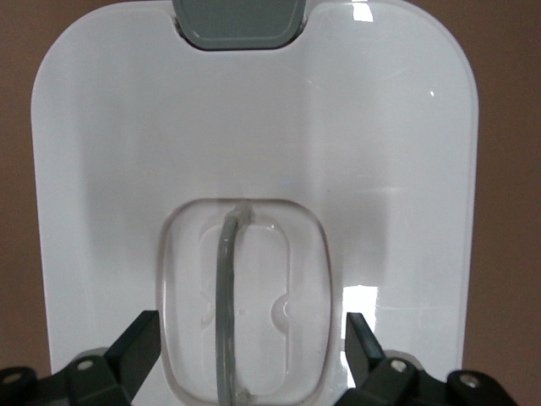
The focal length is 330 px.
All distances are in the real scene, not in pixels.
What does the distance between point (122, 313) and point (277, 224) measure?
10.6 cm

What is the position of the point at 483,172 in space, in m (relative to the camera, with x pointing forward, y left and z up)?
(0.162, -0.105, 0.017)

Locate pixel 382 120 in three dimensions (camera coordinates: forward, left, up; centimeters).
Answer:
(16.0, -5.3, 4.2)

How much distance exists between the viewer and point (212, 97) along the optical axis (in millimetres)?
164

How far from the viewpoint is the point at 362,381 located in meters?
0.119

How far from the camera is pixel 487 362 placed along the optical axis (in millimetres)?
177

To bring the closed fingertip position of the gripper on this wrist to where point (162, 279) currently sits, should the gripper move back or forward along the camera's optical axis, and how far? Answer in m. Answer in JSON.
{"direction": "forward", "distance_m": 0.021}

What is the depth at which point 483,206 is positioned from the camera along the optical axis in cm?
16.5

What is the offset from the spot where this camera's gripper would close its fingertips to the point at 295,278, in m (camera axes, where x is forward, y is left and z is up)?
(0.013, -0.022, 0.023)

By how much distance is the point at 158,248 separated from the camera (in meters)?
0.182

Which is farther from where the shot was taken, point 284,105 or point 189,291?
point 189,291

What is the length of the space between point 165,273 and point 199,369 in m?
0.061

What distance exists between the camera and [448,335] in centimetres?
17.3

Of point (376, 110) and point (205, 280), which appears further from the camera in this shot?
point (205, 280)

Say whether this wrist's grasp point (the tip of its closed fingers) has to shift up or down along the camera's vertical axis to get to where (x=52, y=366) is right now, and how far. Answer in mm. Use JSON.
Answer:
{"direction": "down", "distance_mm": 36}

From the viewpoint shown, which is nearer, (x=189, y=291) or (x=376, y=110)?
(x=376, y=110)

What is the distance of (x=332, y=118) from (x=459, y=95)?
0.200 feet

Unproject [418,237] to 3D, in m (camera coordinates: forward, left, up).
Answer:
(0.167, -0.074, -0.016)

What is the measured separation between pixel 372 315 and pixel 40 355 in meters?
0.198

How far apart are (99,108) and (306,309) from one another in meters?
0.154

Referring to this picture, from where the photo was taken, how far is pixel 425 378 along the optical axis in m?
0.104

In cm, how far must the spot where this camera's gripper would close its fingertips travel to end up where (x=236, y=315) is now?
2.0

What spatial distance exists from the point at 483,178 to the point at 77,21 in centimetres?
22.0

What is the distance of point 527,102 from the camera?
15.7 centimetres

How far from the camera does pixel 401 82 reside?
0.513 feet
